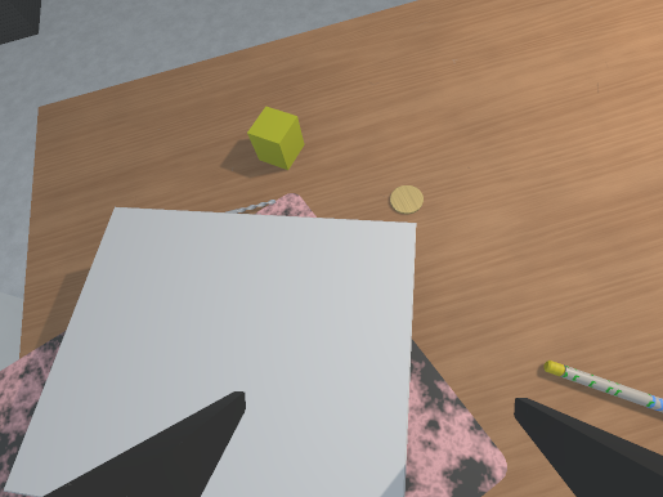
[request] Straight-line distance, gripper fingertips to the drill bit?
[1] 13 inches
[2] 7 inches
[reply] [2] 7 inches
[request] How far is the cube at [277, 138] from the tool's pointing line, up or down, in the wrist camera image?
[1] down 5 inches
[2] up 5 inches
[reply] [2] up 5 inches
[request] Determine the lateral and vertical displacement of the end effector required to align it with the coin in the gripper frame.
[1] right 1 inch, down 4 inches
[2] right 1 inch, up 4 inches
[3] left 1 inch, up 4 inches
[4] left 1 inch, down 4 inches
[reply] [2] right 1 inch, up 4 inches
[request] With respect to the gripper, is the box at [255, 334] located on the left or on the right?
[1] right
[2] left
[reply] [2] left
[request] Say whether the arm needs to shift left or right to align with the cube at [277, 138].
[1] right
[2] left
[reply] [2] left
